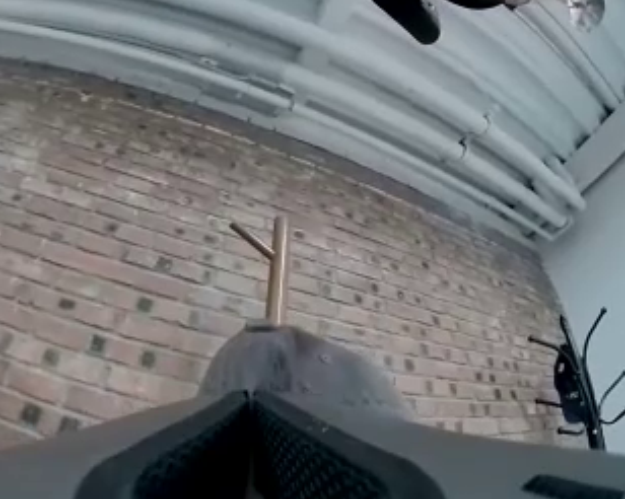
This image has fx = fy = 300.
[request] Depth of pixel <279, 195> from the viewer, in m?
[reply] 1.028
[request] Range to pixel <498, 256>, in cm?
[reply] 162.6
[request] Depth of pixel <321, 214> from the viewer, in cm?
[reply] 108.1
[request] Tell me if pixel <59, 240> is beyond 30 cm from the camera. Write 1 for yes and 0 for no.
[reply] 1
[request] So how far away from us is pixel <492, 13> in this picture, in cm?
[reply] 118.2
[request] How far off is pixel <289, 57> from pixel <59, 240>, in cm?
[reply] 126.9
